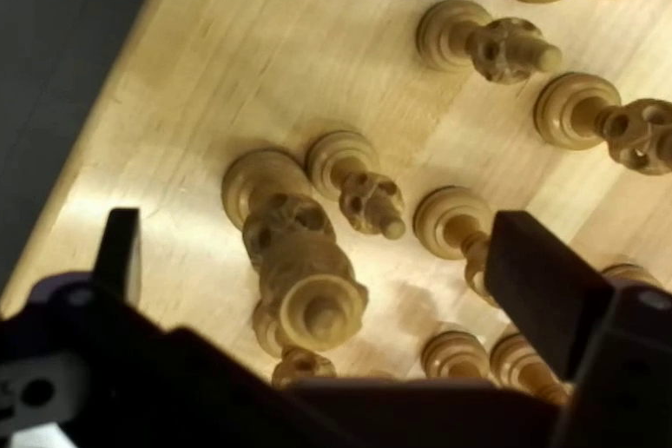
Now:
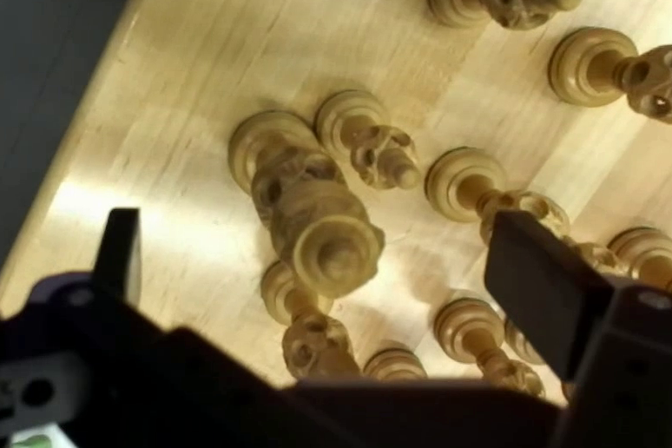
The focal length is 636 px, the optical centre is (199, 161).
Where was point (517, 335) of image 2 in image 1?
[503, 365]
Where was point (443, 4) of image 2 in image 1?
[431, 49]
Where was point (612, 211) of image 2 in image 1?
[596, 248]
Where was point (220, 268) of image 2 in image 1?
[213, 300]
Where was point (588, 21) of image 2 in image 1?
[573, 66]
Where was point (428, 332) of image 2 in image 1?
[416, 363]
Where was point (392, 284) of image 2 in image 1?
[380, 317]
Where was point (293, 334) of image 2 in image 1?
[282, 372]
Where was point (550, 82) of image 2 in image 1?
[536, 124]
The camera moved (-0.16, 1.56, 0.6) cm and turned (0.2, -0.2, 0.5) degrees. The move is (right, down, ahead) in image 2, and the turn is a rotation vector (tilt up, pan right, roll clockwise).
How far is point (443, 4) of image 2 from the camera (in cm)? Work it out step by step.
Match in image 1: (431, 49)
Lens distortion: small
With the camera's turn undone = (431, 49) rotated by (-0.2, 0.2, -0.5) degrees = (432, 49)
Parallax in y = 49 - 4 = 45 px
Pixels from centre = 49 - 161 = -112 px
Depth = (focal length * move down - pixels from centre * move ahead) / parallax = (636 * 1.56 - (-112) * 0.6) / 45 = (992.16 - (-67.2)) / 45 = 1059.36 / 45 = 23.5 cm
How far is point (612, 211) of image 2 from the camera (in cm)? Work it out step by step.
Match in image 1: (596, 248)
Lens distortion: small
With the camera's turn undone = (596, 248) rotated by (-0.2, 0.2, -0.5) degrees = (600, 247)
Parallax in y = 247 - 211 = 36 px
Pixels from centre = 247 - 161 = 86 px
Depth = (focal length * move down - pixels from centre * move ahead) / parallax = (636 * 1.56 - 86 * 0.6) / 36 = (992.16 - 51.6) / 36 = 940.56 / 36 = 26.1 cm
